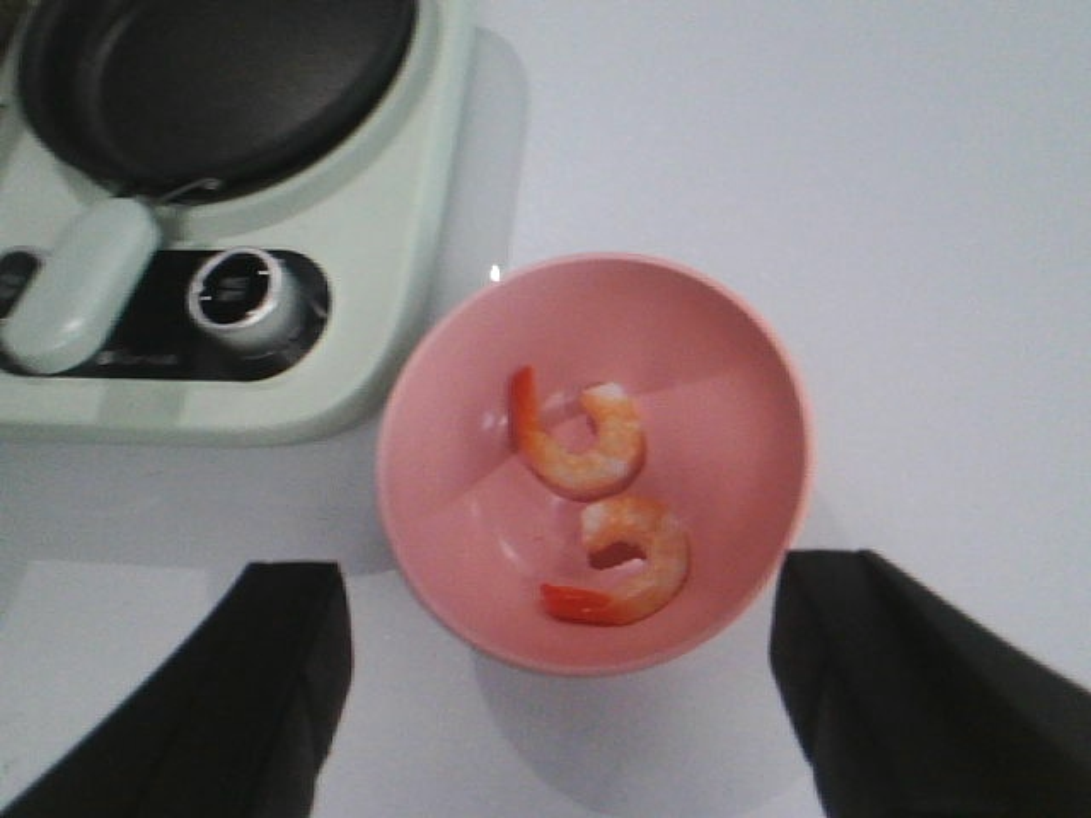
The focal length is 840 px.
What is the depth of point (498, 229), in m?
0.360
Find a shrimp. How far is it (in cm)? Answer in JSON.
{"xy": [641, 524], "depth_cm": 28.6}
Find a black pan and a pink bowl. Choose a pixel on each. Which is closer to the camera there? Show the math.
Black pan: pixel (157, 94), depth ≈ 34.4 cm
Pink bowl: pixel (479, 532), depth ≈ 29.1 cm
Comparison: 29.1 < 34.4
Closer to the camera: pink bowl
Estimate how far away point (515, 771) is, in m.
0.280
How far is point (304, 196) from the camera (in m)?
0.310
